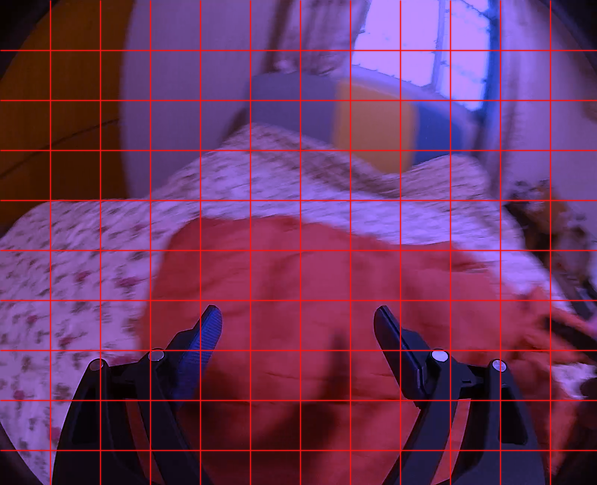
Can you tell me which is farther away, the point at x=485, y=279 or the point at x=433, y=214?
point at x=433, y=214
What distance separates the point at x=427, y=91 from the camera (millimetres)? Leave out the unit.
991
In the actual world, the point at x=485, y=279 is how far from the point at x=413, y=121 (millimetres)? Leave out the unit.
958
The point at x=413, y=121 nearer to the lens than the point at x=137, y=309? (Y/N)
N.
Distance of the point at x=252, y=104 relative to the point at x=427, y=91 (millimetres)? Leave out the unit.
1058
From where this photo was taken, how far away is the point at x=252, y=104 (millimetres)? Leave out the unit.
801
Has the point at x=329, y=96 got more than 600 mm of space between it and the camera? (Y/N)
Y.
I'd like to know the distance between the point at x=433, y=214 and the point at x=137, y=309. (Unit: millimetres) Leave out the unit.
790
